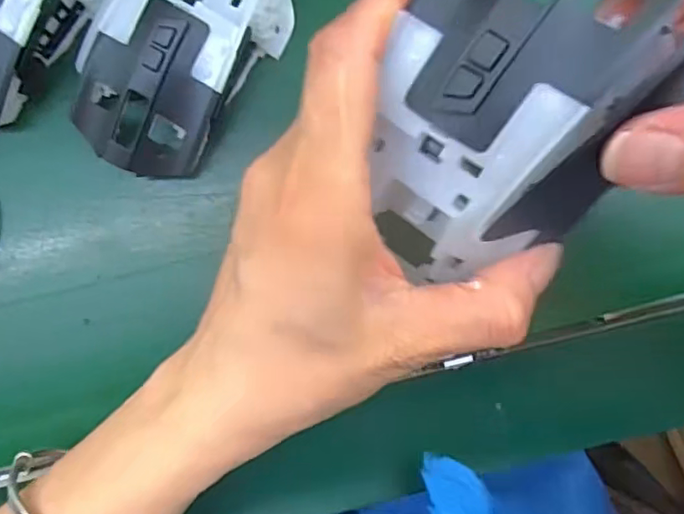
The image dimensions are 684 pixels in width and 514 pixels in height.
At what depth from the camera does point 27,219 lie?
9.48 inches

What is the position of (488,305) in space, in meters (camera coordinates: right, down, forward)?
(0.038, 0.013, 0.156)

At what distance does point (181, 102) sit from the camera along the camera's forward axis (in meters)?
0.216

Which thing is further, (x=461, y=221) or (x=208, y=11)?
(x=208, y=11)

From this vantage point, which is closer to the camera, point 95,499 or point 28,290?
point 95,499

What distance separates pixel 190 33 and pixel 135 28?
0.022 meters

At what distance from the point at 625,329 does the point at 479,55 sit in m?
0.183

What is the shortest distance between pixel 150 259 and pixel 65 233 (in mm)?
39

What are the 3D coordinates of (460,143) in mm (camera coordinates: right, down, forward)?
(29, -28, 148)

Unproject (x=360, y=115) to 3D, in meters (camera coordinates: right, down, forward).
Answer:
(0.004, -0.035, 0.145)

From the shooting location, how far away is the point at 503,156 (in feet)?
0.484

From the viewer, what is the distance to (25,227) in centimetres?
24.1

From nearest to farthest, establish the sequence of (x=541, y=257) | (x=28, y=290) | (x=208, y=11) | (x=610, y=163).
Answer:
(x=610, y=163)
(x=541, y=257)
(x=208, y=11)
(x=28, y=290)

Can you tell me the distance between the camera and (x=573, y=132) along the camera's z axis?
0.141 m

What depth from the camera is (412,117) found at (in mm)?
152

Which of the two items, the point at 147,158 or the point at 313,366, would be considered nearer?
the point at 313,366

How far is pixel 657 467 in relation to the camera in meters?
0.435

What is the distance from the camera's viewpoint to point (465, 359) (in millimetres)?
265

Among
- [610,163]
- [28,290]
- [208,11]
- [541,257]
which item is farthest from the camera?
[28,290]

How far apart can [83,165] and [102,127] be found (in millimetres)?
25

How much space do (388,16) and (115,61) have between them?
0.117 m

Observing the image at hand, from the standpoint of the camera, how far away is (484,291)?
158mm

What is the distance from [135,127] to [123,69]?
22 millimetres
